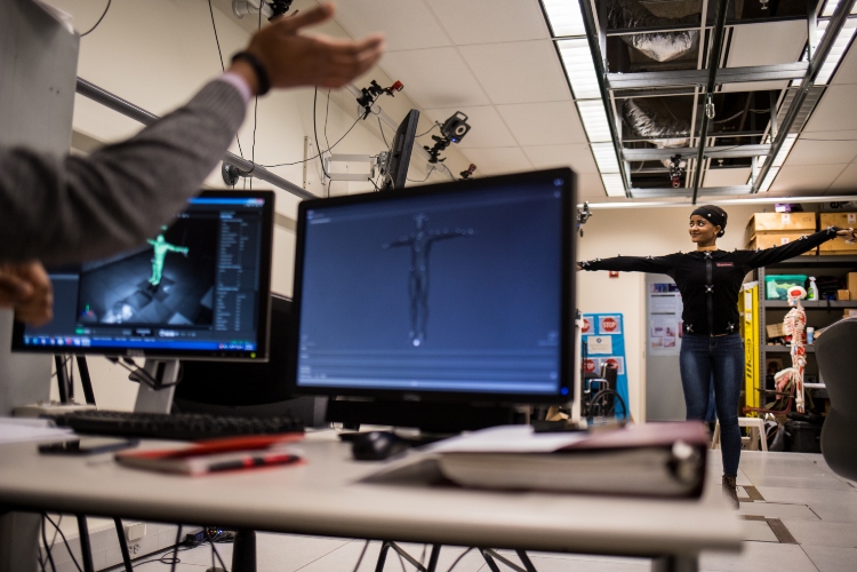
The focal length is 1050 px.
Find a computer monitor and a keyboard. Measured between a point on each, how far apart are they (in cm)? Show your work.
Computer monitor: at (438, 295), depth ~ 180.5 cm
Keyboard: at (173, 424), depth ~ 184.5 cm
Offset in the image plane ~ 52.0 cm
Depth offset = 184.5 - 180.5 = 4.0 cm
Straight-line distance = sqrt(offset in the image plane**2 + depth offset**2) = sqrt(52.0**2 + 4.0**2) = 52.2 cm
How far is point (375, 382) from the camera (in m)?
1.87
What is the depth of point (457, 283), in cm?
178.6
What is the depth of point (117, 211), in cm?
134.4
